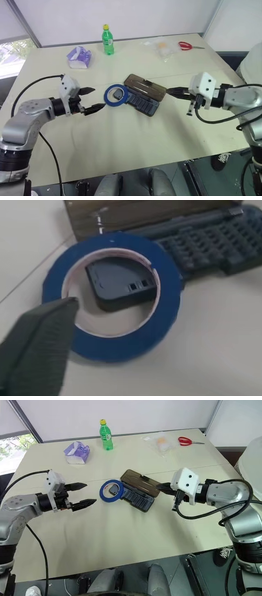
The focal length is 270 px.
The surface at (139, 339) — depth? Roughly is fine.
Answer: 8 inches
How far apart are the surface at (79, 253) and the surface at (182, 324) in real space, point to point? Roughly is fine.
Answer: 4 inches
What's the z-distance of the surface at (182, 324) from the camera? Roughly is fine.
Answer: 9 inches
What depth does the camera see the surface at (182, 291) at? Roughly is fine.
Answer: 10 inches
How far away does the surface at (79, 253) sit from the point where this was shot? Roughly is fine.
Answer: 10 inches
